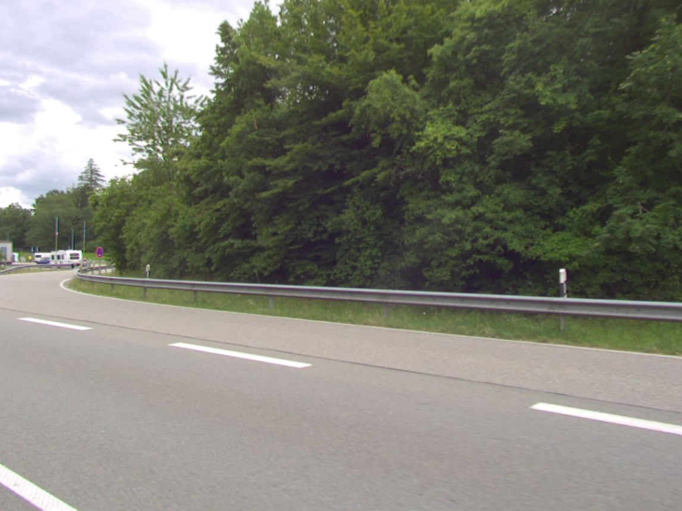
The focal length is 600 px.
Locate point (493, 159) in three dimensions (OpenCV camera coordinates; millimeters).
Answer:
(3902, -2385, 15311)

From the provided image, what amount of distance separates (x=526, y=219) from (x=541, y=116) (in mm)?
2283

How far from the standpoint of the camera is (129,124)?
107 feet

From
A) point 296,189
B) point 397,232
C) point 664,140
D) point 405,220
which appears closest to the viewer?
point 664,140

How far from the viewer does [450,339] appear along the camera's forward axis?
35.0 feet

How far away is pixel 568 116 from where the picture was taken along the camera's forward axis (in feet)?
47.7

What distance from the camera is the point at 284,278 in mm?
22214

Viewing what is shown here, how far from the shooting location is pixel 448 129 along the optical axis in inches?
554

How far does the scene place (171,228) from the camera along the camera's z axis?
26.9 m

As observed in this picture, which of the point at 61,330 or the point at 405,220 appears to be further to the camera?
the point at 405,220

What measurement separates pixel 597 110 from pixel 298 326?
808 cm

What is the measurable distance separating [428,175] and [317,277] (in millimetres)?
5490

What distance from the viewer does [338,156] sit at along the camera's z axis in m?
18.1

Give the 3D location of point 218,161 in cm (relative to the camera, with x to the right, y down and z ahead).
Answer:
(-486, -362, 2341)

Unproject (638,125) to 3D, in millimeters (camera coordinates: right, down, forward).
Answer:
(6378, -2716, 12837)

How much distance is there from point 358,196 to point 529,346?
27.2 ft

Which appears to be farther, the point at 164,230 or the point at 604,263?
the point at 164,230

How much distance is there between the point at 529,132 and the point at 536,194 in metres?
1.44

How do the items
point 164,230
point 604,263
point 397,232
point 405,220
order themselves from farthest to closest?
point 164,230 > point 397,232 > point 405,220 > point 604,263

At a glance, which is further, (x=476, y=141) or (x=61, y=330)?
(x=476, y=141)

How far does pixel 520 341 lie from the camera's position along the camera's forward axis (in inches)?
420

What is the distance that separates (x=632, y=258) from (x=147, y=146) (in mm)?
29439

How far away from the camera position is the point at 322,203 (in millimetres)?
20175
